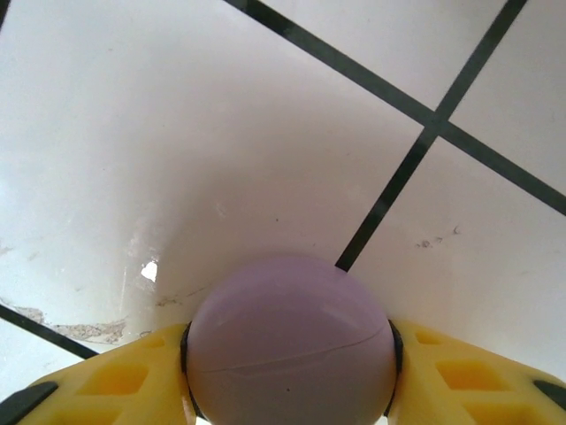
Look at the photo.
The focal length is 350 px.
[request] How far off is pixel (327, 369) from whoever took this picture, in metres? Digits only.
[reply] 0.075
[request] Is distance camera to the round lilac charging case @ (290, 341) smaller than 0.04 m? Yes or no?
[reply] no
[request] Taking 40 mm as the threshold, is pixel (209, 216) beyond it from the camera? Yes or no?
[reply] yes
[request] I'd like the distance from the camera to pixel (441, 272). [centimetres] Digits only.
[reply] 9.0
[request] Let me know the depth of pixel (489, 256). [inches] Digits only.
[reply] 3.5
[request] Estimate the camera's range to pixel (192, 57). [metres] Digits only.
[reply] 0.079
